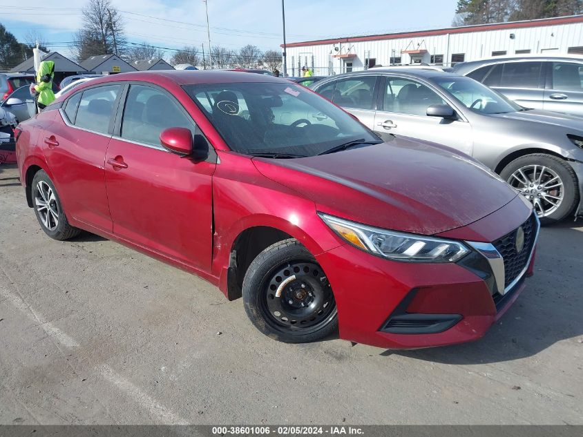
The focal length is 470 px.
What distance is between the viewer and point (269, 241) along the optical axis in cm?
296

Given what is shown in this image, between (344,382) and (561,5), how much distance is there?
63618 millimetres

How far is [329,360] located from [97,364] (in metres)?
1.38

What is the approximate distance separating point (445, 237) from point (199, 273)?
1.69 metres

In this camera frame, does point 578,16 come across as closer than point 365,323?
No

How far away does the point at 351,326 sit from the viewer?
2.54m

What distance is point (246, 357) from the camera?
2.83 m

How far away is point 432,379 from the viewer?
2573mm

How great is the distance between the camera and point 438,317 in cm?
242

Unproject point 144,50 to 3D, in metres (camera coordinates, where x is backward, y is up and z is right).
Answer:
(-66.36, 23.96, -20.86)

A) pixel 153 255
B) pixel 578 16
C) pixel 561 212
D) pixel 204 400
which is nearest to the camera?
pixel 204 400

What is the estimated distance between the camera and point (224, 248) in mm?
2996

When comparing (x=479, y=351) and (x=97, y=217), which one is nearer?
(x=479, y=351)

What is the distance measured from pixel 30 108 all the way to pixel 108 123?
10.5 meters

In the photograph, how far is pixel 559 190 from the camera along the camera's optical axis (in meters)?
4.87

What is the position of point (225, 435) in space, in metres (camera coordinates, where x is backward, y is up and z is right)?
(-2.23, -1.04, -0.32)

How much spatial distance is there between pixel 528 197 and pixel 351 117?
2.33 metres

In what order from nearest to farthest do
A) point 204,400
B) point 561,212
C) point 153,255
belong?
point 204,400, point 153,255, point 561,212

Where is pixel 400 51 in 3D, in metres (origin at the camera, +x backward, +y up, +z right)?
(-39.94, 14.30, 9.30)

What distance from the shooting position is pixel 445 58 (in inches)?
1494

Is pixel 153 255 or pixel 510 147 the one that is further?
pixel 510 147

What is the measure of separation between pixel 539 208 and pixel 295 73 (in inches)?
1744

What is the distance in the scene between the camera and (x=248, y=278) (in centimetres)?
285
